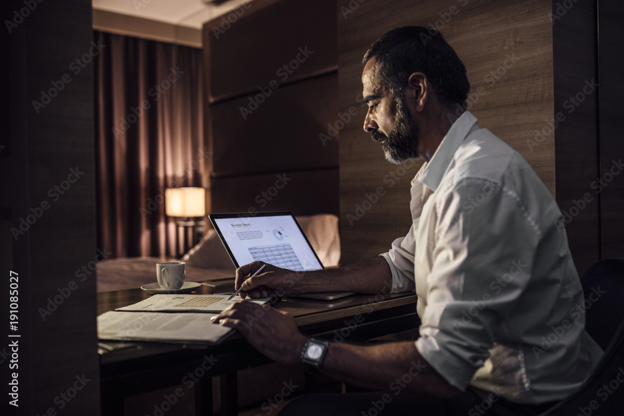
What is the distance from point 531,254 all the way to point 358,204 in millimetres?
1339

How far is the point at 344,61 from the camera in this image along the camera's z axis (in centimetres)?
224

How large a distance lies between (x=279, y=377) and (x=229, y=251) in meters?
1.06

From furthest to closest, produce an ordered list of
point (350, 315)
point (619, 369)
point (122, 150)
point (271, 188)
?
point (122, 150), point (271, 188), point (350, 315), point (619, 369)

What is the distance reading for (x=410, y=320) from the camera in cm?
122

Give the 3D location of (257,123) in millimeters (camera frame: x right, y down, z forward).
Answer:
(-416, -643, 3686)

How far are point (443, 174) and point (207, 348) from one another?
25.0 inches

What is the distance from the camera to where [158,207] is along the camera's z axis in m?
5.19

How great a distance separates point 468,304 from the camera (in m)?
0.81

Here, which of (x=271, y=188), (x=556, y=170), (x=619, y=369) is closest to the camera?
(x=619, y=369)

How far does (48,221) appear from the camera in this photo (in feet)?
2.37

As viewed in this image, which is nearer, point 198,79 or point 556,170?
point 556,170

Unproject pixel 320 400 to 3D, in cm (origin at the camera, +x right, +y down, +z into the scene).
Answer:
(2, 44, 111)

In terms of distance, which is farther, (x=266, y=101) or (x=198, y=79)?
(x=198, y=79)

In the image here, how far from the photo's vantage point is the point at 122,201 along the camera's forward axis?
4961 mm

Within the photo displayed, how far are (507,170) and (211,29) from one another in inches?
146

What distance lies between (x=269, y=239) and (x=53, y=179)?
2.94ft

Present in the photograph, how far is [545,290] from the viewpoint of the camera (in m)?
0.93

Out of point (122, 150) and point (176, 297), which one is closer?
point (176, 297)

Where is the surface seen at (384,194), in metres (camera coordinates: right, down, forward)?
(0.31, -0.06, 2.06)

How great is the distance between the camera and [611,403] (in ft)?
2.88

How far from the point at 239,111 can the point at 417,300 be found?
2894 mm

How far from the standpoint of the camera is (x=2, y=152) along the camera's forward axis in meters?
0.77
